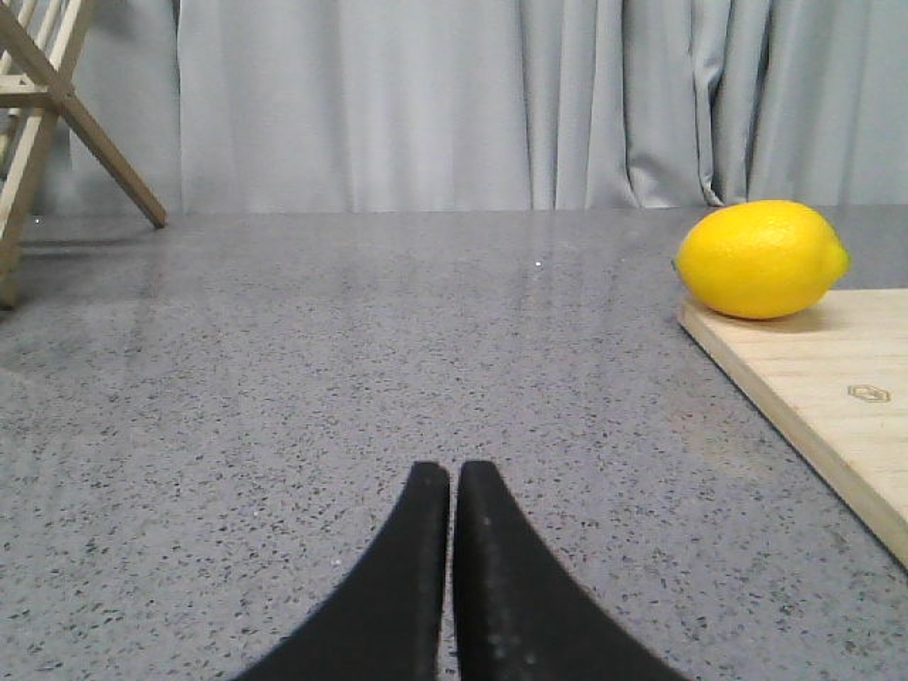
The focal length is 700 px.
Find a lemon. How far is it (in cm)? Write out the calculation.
Location: (758, 258)
Opposite edges: (734, 206), (788, 314)
Size in pixels = sqrt((788 - 734)**2 + (314 - 206)**2) = 121 px
Actual size ~ 6.7 cm
Distance = focal length * actual size / size in pixels = 700 * 6.7 / 121 = 38.8 cm
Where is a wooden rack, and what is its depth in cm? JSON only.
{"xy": [36, 64], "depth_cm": 49.4}
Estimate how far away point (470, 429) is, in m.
0.33
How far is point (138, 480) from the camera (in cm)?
29.9
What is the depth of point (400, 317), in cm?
47.4
